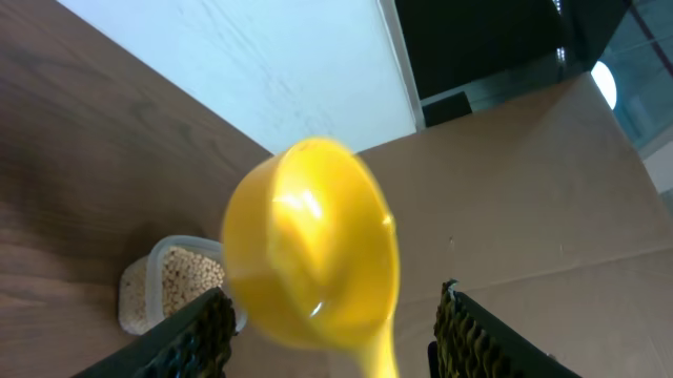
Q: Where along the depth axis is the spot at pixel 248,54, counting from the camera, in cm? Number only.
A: 54.4
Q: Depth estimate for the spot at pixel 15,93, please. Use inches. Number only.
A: 13.0
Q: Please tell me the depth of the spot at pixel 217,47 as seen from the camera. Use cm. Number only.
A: 52.0
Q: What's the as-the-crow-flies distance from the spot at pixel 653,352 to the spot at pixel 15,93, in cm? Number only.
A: 95.8
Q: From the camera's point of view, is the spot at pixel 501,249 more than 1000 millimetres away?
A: no
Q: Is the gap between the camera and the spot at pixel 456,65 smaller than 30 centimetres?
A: no
